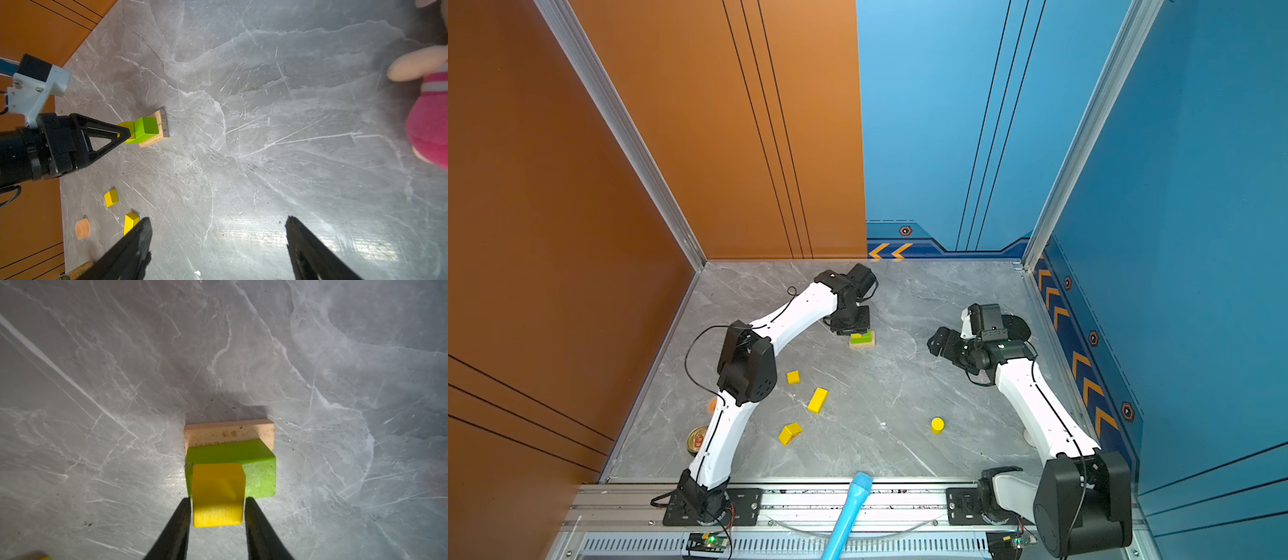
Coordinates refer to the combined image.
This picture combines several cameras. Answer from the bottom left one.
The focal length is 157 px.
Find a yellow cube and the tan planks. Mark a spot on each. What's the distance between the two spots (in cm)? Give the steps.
Yellow cube: at (218, 488), depth ~ 8.5 cm
Tan planks: at (218, 431), depth ~ 12.6 cm
Gap in the image plane ~ 2.6 cm
Depth gap = 12.6 - 8.5 = 4.1 cm
Distance = sqrt(gap in the image plane**2 + depth gap**2) = sqrt(2.6**2 + 4.1**2) = 4.9 cm
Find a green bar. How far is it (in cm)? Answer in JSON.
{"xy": [260, 473], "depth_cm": 10.5}
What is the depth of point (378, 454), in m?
0.168
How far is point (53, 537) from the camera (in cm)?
15.0
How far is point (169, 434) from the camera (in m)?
0.137
